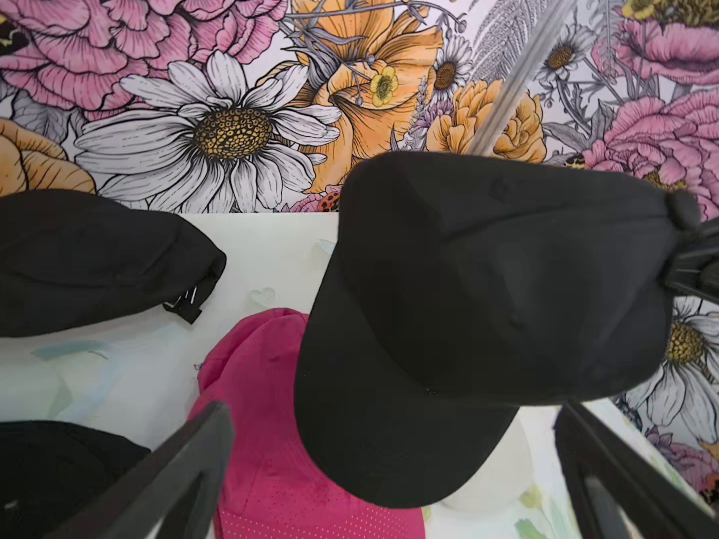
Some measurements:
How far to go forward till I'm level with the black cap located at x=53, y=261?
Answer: About 187 mm.
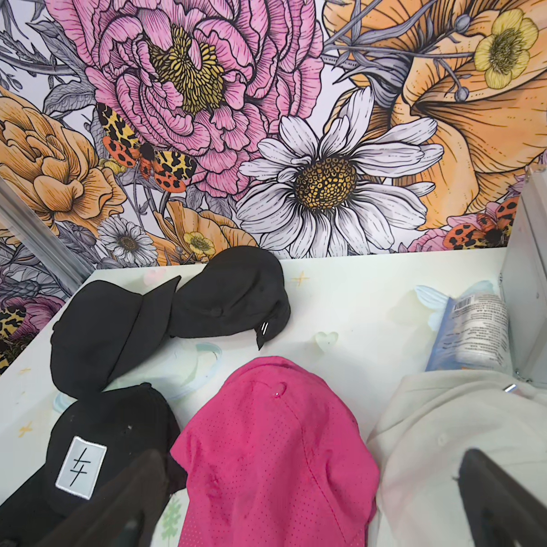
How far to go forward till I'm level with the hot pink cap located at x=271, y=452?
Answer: About 111 mm.
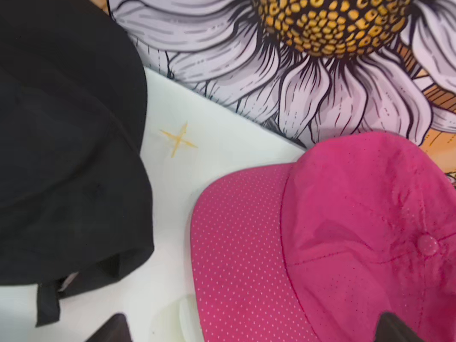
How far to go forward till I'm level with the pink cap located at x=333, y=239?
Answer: About 116 mm.
